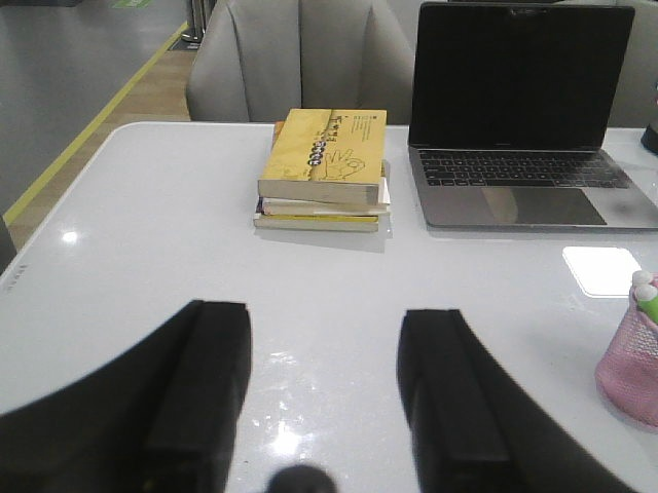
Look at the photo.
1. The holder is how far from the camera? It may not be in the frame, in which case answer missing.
Approx. 400 millimetres
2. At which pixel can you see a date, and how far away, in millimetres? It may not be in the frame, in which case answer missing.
missing
